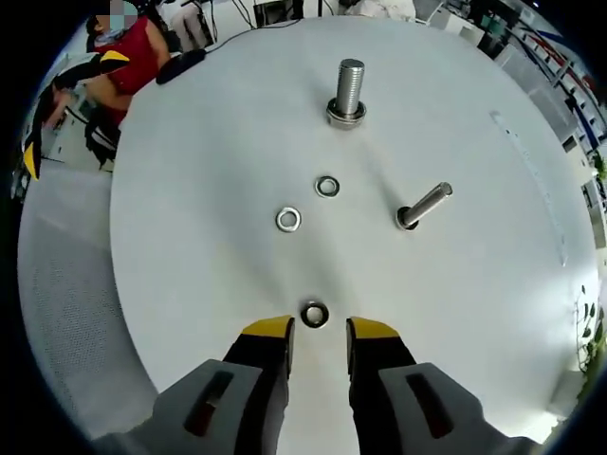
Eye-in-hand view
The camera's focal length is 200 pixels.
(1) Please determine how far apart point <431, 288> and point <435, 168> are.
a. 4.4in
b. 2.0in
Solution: a
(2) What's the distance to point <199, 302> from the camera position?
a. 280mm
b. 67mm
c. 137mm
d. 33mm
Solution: c
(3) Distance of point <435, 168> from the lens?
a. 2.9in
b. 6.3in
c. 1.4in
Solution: b
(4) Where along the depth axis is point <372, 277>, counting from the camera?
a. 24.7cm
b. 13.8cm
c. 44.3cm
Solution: b
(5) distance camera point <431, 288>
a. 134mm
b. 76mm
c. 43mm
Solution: a
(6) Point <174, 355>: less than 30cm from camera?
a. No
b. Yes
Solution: b
